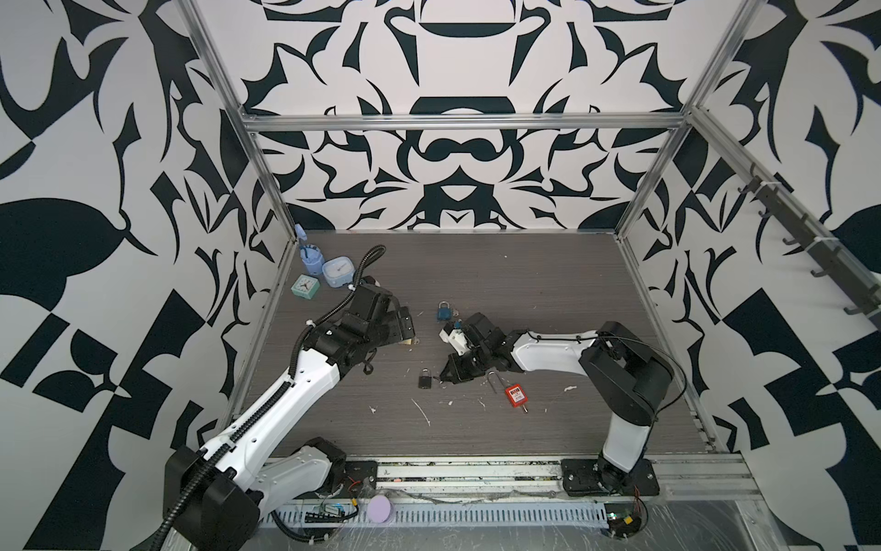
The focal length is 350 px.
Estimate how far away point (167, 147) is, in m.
0.710
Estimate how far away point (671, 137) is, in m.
0.985
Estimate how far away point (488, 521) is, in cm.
71.3
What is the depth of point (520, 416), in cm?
84.5
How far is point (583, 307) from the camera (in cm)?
104.8
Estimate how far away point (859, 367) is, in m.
0.571
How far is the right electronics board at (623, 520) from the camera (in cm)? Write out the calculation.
True size ≈ 6.8 cm
Endpoints: (606, 520), (640, 520)
Size in the image = 640 - 606 = 34 px
Depth = focal length · true size / size in the image = 350 · 6.8 / 34 = 70.0 cm
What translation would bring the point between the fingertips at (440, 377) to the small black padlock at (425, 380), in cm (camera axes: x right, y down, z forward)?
-3.9, 0.8, 0.1
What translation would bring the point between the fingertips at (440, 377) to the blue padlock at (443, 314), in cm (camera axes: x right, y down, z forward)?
0.9, -14.5, 12.9
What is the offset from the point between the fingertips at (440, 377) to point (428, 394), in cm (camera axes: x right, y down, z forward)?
-3.1, 4.0, -0.8
